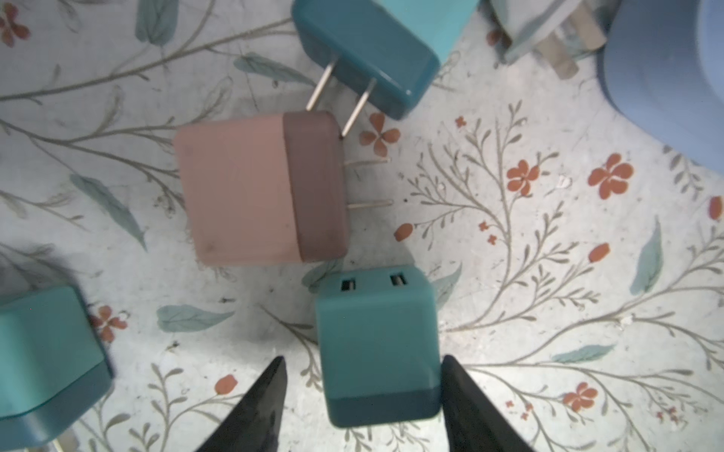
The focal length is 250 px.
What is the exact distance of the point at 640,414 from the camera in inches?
4.85

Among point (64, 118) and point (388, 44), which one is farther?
point (64, 118)

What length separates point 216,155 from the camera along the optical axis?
0.229ft

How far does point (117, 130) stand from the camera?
0.092m

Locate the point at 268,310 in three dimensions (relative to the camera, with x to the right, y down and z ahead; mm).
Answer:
(-40, 33, 107)

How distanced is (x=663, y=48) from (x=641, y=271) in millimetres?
82

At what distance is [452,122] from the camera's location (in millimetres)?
95

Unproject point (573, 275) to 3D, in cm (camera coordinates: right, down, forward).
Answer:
(9.0, 2.0, 10.8)

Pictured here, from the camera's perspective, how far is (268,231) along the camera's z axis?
0.074 meters

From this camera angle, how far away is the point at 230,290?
10.5 centimetres

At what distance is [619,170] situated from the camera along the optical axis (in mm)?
100

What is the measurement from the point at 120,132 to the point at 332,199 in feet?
0.277

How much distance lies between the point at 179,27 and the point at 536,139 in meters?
0.133

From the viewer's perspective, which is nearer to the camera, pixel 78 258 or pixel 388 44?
pixel 388 44

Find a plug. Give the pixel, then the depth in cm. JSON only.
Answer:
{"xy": [378, 344], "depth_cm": 8.0}

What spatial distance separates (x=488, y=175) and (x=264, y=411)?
0.107 m

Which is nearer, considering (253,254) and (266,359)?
(253,254)

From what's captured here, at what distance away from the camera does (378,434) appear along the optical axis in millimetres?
121
